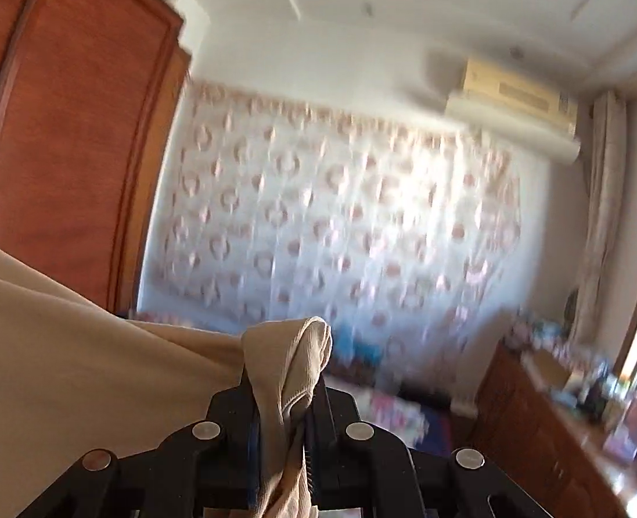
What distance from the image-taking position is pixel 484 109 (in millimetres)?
2145

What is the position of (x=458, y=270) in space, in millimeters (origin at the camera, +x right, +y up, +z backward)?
(915, -68, -2290)

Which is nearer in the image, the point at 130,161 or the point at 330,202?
the point at 130,161

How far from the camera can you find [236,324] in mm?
2413

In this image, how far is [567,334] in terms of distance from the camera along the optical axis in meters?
1.997

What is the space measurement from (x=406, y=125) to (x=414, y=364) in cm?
159.5

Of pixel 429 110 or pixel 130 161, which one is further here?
pixel 429 110

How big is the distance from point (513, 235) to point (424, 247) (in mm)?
658

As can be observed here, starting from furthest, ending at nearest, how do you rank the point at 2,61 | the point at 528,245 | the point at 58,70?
the point at 528,245 → the point at 58,70 → the point at 2,61

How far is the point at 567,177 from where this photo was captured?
2186 millimetres

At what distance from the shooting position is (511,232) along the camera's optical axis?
2250mm

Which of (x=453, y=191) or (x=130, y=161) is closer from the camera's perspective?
(x=130, y=161)

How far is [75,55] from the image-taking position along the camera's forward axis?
915 millimetres

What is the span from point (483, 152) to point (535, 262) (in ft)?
2.683

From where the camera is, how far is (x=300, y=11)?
7.793 feet

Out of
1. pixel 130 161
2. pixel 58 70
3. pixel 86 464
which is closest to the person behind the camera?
pixel 86 464

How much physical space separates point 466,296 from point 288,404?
2421 millimetres

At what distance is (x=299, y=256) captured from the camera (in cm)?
235.9

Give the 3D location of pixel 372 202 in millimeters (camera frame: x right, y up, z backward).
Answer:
(344, 359, -2306)

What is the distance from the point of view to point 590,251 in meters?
1.924

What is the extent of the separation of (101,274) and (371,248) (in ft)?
5.171

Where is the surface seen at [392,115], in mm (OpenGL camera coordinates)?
(519, 970, -2343)

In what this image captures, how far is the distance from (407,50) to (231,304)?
221.7 cm
